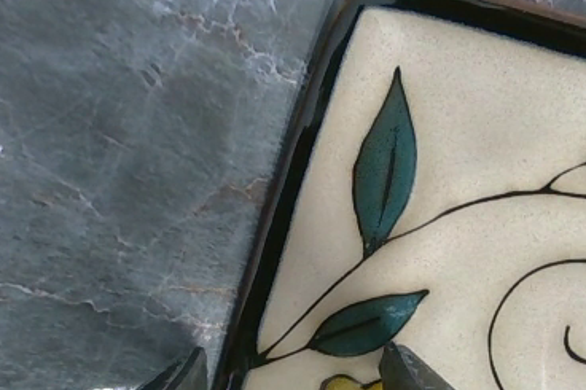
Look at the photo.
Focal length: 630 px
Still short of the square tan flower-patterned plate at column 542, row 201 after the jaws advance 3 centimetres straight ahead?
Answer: No
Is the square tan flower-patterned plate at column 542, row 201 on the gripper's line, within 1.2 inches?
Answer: No
